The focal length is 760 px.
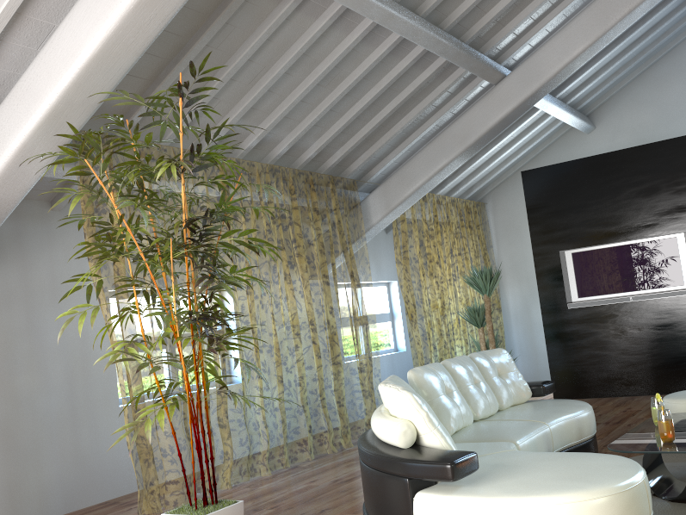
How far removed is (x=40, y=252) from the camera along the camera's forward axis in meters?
5.60

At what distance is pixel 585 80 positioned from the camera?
357 inches

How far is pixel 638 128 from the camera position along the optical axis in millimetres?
9682

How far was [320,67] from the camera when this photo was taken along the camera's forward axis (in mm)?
5968

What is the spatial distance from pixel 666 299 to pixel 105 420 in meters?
5.62

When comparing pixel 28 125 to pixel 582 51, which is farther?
pixel 582 51

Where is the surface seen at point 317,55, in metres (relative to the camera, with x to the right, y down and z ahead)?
(-0.20, -1.55, 5.86)

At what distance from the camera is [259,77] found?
573cm

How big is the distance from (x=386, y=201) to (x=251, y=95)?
8.10 ft

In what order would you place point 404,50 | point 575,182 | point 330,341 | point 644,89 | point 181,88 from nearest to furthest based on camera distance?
point 181,88 < point 404,50 < point 575,182 < point 644,89 < point 330,341

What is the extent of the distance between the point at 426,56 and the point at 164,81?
2572 millimetres

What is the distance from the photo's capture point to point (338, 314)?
1179 centimetres

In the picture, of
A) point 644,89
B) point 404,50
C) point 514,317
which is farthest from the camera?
point 514,317

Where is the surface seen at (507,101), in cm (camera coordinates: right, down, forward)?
(154, -147, 719)

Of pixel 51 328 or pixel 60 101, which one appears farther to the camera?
pixel 51 328

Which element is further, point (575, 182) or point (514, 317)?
point (514, 317)

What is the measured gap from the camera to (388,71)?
6.60m

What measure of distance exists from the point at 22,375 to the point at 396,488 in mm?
3204

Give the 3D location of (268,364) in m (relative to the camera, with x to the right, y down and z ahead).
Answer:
(-1.02, 1.46, 10.36)

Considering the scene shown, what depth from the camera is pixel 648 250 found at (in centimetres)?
797

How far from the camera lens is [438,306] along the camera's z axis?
63.6 feet

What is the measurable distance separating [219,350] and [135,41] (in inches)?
64.5

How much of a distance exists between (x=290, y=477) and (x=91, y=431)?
1543 millimetres
